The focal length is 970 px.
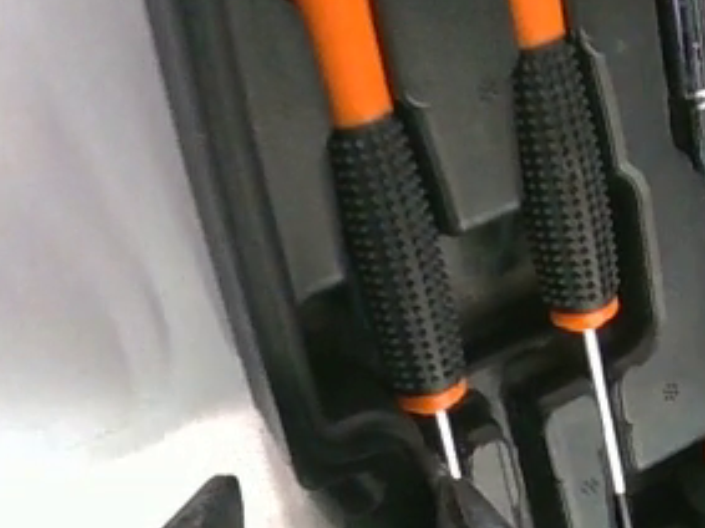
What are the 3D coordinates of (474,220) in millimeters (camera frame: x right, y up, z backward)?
(18, 6, -146)

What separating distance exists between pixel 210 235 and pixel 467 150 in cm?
3.9

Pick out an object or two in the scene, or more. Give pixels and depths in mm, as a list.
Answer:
- tool case (457,108): 141 mm

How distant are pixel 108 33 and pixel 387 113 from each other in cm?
4.3

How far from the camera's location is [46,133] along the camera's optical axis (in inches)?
5.67

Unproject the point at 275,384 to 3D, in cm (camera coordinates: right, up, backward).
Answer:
(-1.1, -1.7, -13.3)

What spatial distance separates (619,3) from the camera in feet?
0.489

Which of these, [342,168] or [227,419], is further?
[227,419]

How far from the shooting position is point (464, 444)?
0.153 metres

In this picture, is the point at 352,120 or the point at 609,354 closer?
the point at 352,120

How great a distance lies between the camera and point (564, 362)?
16.2 cm

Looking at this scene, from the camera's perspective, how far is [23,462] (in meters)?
0.151

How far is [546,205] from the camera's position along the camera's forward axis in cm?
15.0

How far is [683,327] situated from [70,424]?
0.105 metres

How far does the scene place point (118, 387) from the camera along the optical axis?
0.510 ft

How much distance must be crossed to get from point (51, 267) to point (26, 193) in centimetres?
1.2

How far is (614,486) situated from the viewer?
17.0 centimetres
